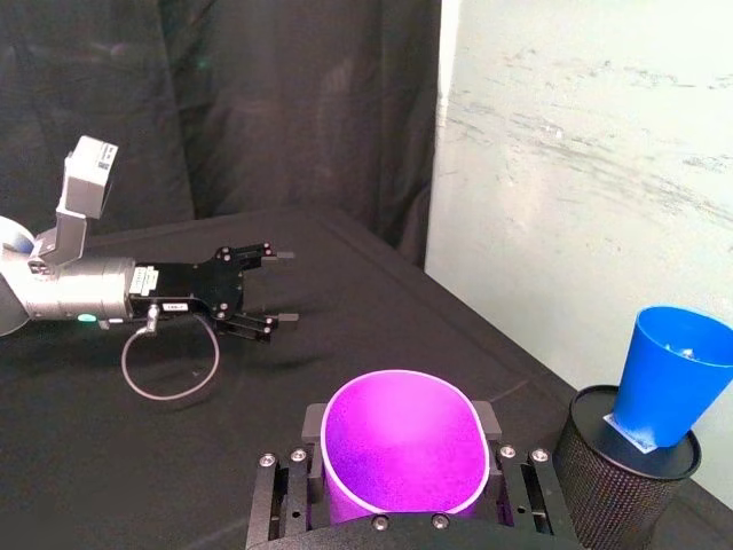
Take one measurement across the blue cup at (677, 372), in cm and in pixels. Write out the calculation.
Actual size ≈ 9.4 cm
Edge pixels: (659, 445), (693, 312)
Size in pixels = √((693 - 659)² + (445 - 312)²) = 137 px
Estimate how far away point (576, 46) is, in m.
0.68
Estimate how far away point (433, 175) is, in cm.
106.9
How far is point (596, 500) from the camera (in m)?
0.31
